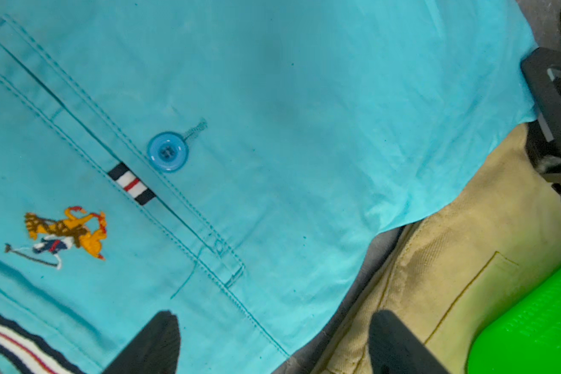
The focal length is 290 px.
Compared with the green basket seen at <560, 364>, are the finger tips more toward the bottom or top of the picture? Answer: top
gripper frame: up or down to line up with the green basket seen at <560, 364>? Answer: down
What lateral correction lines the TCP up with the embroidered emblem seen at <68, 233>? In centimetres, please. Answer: left by 8.1 cm
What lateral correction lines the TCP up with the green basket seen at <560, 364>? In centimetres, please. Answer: right by 19.8 cm
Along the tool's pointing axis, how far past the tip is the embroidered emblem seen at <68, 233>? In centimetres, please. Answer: 2.9 cm
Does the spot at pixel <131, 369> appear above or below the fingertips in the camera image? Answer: below
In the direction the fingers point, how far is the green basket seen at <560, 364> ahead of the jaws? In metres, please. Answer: 0.052 m
